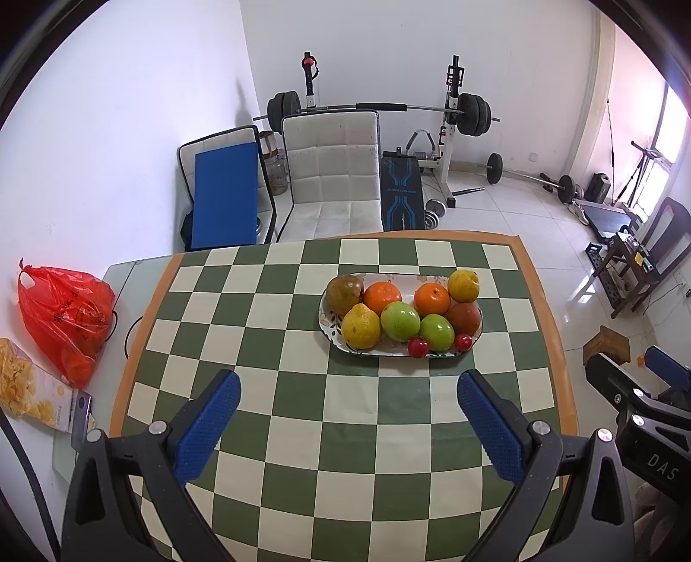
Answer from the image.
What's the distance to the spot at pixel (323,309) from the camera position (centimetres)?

43.8 cm

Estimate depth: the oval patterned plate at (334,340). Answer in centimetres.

40.4 cm

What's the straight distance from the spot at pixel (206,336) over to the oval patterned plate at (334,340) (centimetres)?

25.2 cm

